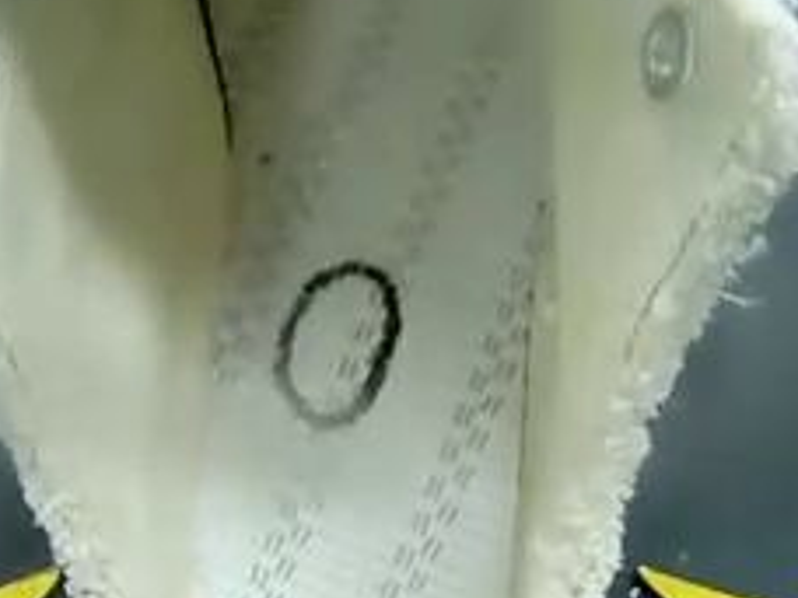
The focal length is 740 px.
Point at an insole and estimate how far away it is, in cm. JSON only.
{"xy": [379, 54], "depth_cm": 15.4}
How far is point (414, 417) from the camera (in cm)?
14.2
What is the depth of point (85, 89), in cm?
9.5
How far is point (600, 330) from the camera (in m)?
0.083
